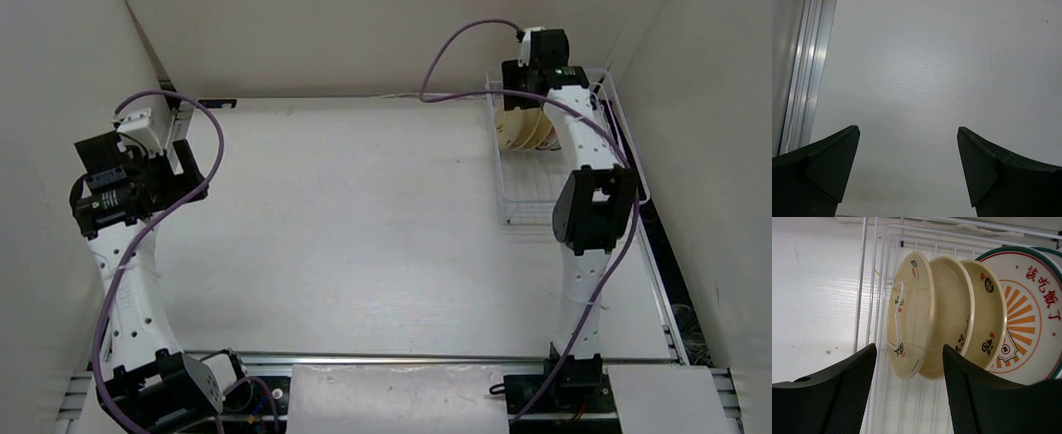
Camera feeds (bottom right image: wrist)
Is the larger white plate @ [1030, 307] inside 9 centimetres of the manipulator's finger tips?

No

